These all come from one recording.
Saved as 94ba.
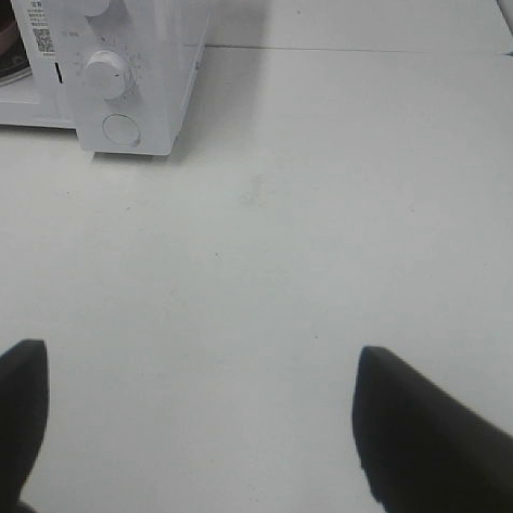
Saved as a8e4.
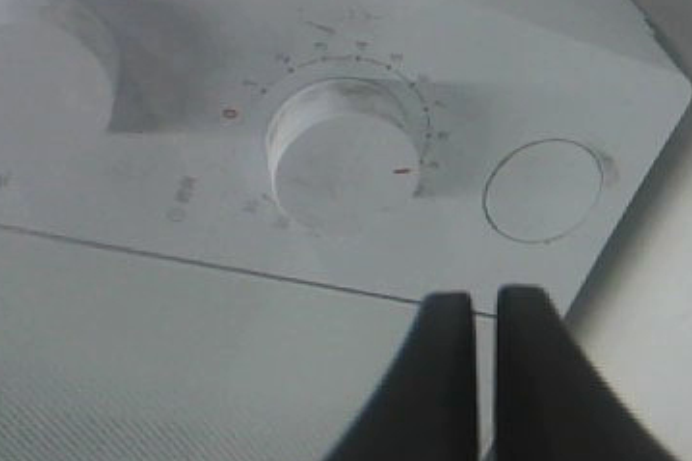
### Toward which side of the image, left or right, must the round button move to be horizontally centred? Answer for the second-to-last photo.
right

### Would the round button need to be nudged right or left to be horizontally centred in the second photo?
left

